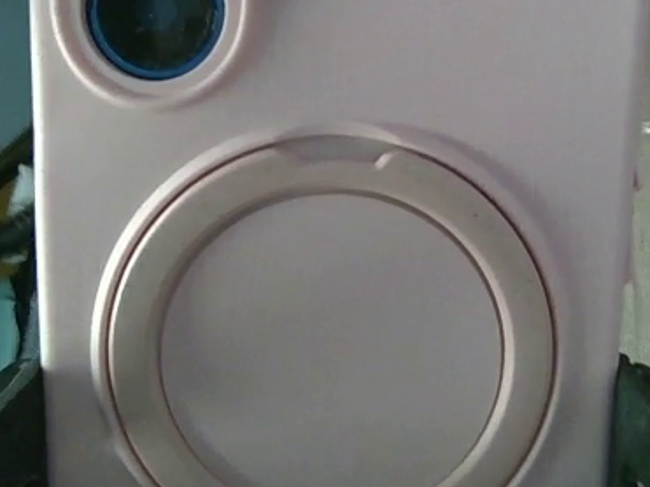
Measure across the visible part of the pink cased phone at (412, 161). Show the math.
Real size ≈ 7.4 cm
Opposite edges: (37, 161), (633, 161)
Apparent size = 633 - 37 = 596 px
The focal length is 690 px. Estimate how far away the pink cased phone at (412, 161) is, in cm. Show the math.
Distance = focal length × real size / apparent size = 690 × 7.4 / 596 = 8.6 cm
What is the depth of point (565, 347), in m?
0.085
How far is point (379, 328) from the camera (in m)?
0.085
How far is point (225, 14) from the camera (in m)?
0.083
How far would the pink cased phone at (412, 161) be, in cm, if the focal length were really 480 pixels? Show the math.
Distance = focal length × real size / apparent size = 480 × 7.4 / 596 = 6.0 cm
